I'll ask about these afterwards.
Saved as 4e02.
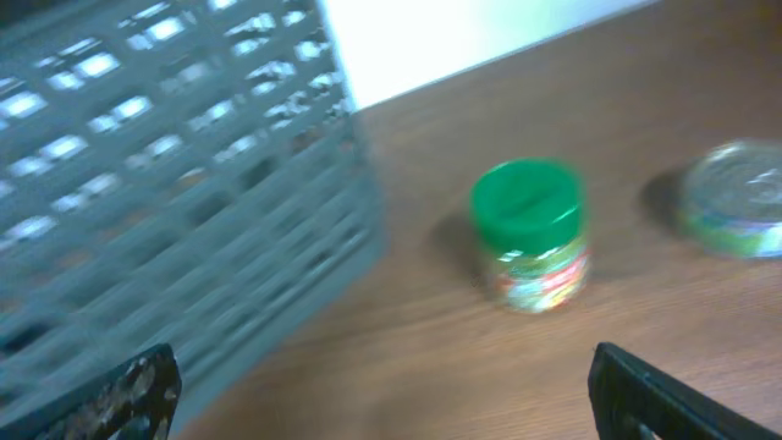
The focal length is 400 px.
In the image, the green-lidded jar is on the right.
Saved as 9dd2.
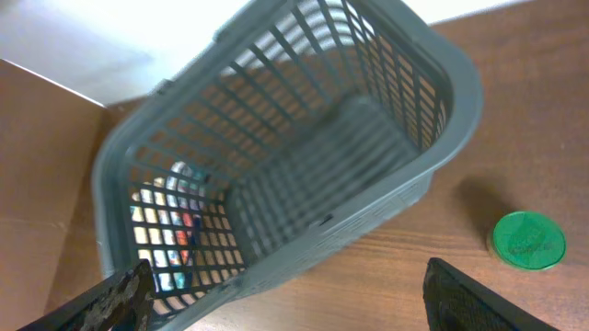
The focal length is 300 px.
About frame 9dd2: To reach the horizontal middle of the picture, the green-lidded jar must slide left.
